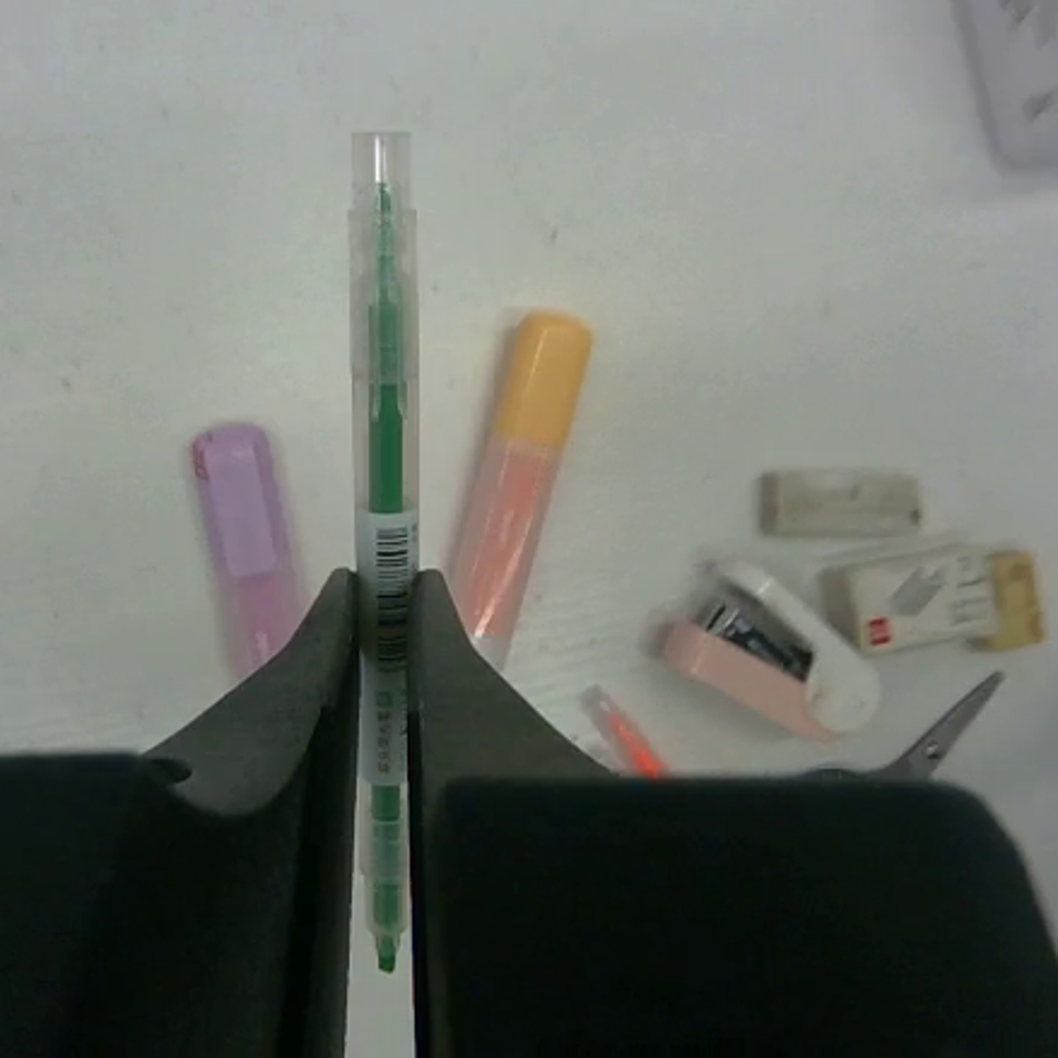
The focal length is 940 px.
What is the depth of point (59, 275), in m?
0.286
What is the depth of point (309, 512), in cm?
29.5
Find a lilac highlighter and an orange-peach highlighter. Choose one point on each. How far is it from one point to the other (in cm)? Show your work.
Lilac highlighter: pixel (244, 533), depth ≈ 27.9 cm
Orange-peach highlighter: pixel (514, 483), depth ≈ 29.2 cm
Offset in the image plane ≈ 8.2 cm
Depth offset = 29.2 − 27.9 = 1.3 cm
Straight-line distance = √(offset in the image plane² + depth offset²) = √(8.2² + 1.3²) = 8.3 cm
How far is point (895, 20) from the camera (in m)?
0.336
